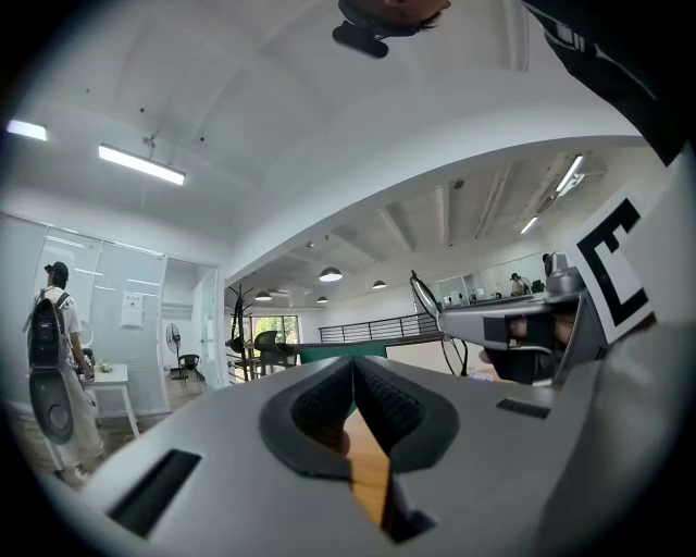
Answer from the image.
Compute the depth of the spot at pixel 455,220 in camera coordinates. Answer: ~13.7 ft
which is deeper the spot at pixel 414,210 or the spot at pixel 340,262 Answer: the spot at pixel 340,262
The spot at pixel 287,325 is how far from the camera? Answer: ~21.4 ft
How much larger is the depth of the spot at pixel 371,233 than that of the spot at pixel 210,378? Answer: ~7.5 ft
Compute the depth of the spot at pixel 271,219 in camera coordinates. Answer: ~6.8 ft
